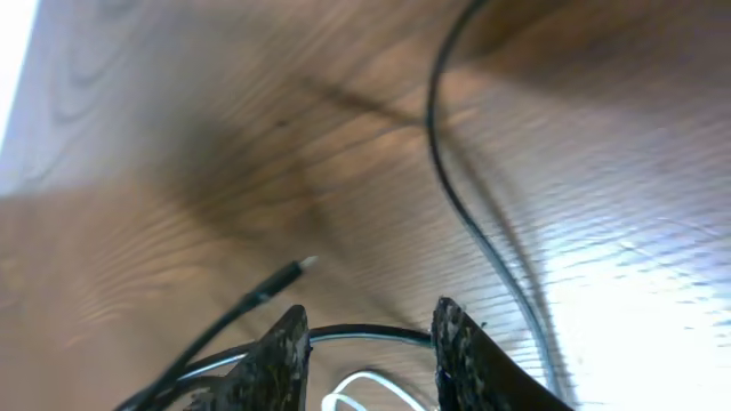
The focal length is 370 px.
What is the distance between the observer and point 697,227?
139 mm

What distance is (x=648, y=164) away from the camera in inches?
5.64

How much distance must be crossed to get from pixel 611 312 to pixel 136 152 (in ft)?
1.303

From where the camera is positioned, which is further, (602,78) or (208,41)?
(208,41)

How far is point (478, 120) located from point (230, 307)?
0.269 m

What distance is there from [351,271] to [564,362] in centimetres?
12.8

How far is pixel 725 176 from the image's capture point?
132 millimetres

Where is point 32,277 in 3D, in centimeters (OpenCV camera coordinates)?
(-61.0, 13.7, 67.8)

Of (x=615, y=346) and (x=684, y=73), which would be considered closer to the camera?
(x=684, y=73)

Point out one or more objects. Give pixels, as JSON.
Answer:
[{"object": "black cable", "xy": [371, 335]}, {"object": "white cable", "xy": [394, 388]}]

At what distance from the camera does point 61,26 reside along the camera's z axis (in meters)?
0.386

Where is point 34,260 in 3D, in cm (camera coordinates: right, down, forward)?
(-57.4, 10.0, 64.3)

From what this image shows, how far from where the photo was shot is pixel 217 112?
0.912ft

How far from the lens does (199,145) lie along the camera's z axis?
0.986 feet

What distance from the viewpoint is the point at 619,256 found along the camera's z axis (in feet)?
0.511

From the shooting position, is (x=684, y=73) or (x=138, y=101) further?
(x=138, y=101)

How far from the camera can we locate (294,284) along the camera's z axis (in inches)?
10.87

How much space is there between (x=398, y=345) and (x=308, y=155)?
134 mm
